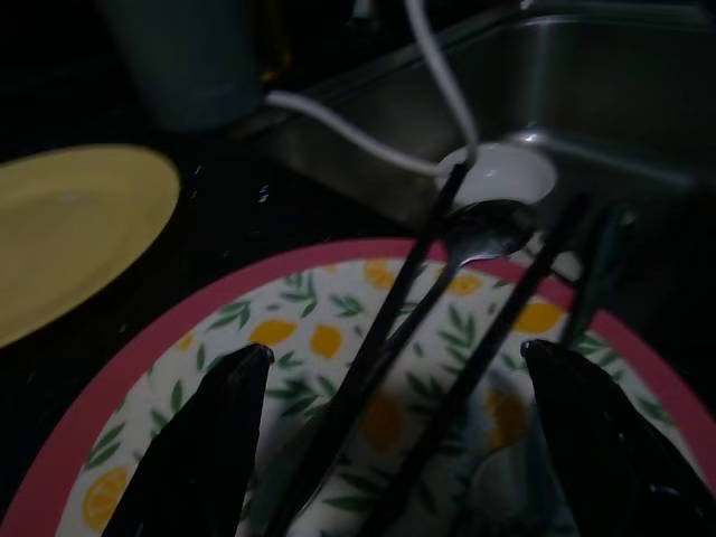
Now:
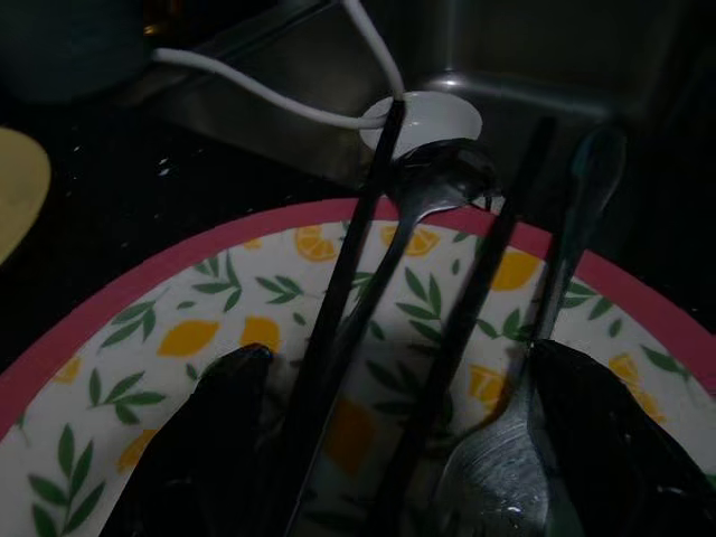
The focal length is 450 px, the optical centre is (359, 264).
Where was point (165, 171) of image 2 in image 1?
[263, 199]
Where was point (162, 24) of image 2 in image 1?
[277, 72]
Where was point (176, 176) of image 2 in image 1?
[271, 203]
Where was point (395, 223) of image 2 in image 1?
[443, 265]
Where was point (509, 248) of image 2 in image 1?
[534, 298]
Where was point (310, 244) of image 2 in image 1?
[375, 274]
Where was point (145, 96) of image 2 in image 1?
[256, 130]
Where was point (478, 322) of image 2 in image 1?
[500, 354]
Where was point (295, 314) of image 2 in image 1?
[355, 328]
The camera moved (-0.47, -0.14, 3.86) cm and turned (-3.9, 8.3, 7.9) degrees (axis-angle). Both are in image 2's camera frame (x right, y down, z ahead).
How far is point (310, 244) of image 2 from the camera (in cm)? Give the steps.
Same point in image 1: (375, 274)
Lens distortion: small
Corrected for the turn = (375, 274) rotated by (3.9, -8.3, -7.9) degrees = (309, 246)
Shift in y = 246 - 244 = 2 px, too small to triangulate
Depth by eye: about 17.0 cm
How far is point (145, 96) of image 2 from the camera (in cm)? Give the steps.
Same point in image 1: (256, 130)
Lens distortion: small
Corrected for the turn = (256, 130) rotated by (3.9, -8.3, -7.9) degrees = (160, 110)
Shift in x = 160 - 145 = 15 px
Pixels from centre = 160 - 359 = -199 px
Depth = (focal length * move right - pixels from centre * move ahead) / shift = (450 * (-0.47) - (-199) * 3.86) / 15 = (-211.5 - (-768.14)) / 15 = 556.64 / 15 = 37.1 cm
